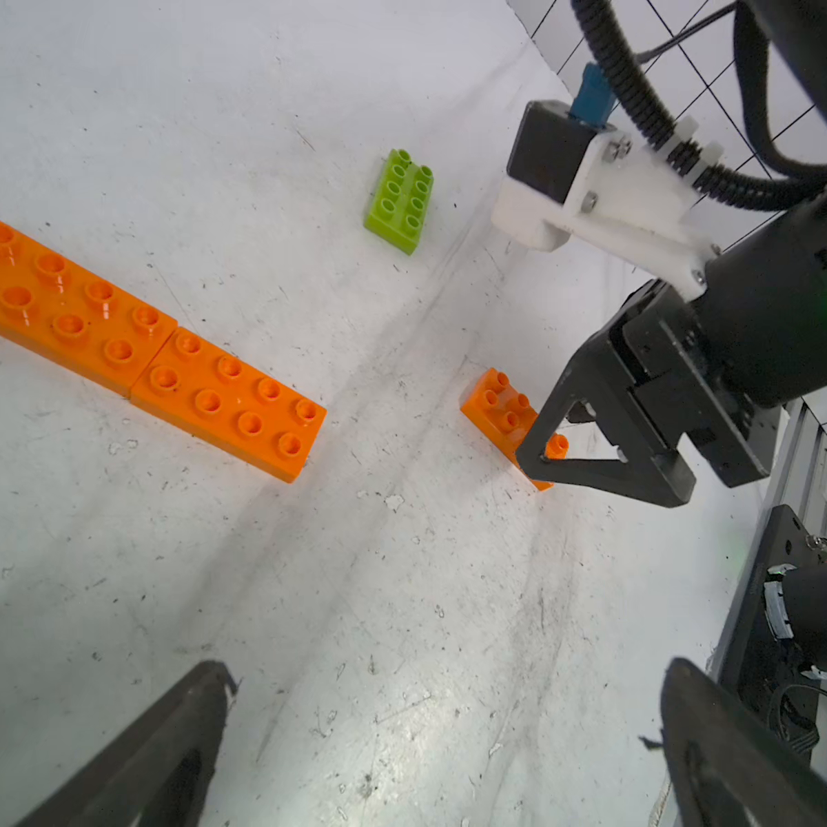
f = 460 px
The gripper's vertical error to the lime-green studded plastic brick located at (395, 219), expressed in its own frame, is 6.2 cm up.
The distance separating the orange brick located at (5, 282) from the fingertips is 16.9 cm.
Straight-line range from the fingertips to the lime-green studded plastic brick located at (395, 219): 22.7 cm.
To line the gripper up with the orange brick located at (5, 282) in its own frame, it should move 13.4 cm left and 5.6 cm up.
